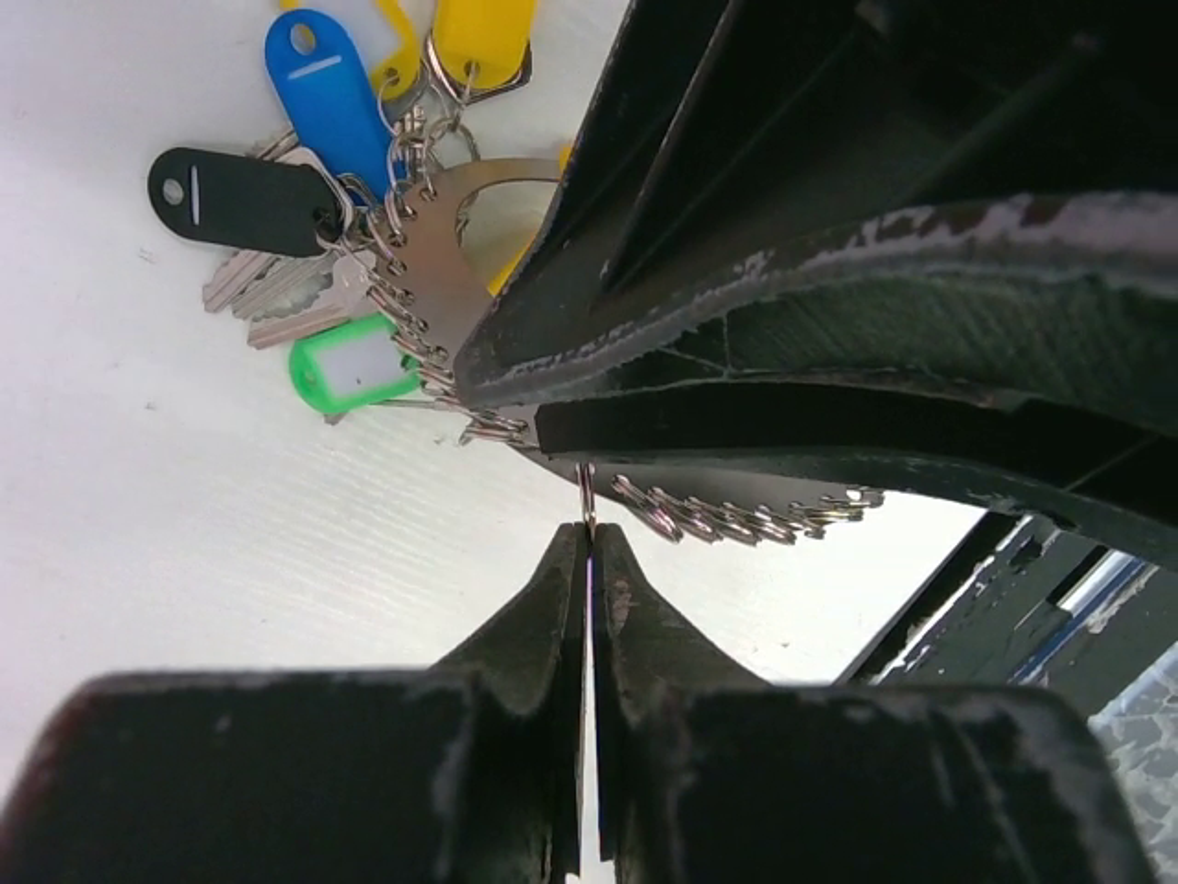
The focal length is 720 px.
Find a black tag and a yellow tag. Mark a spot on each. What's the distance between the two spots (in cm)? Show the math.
Black tag: pixel (242, 199), depth ≈ 17.4 cm
Yellow tag: pixel (483, 34), depth ≈ 16.9 cm
Difference in the image plane ≈ 7.1 cm
Depth difference = 17.4 - 16.9 = 0.5 cm
Total distance = √(difference in the image plane² + depth difference²) = √(7.1² + 0.5²) = 7.1 cm
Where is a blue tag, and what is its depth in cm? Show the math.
Position in the image: (317, 83)
Edge pixels: (291, 125), (374, 90)
Apparent span = √((374 - 291)² + (125 - 90)²) = 90 px
Physical span ≈ 2.1 cm
Depth = focal length × physical span / apparent span = 720 × 2.1 / 90 = 16.8 cm
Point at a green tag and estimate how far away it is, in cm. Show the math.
Position in the image: (354, 365)
Edge pixels: (338, 326), (364, 403)
Apparent span = √((364 - 338)² + (403 - 326)²) = 81 px
Physical span ≈ 2.2 cm
Depth = focal length × physical span / apparent span = 720 × 2.2 / 81 = 19.6 cm
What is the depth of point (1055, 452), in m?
0.064
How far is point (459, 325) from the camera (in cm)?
14.5
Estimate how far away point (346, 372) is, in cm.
19.8
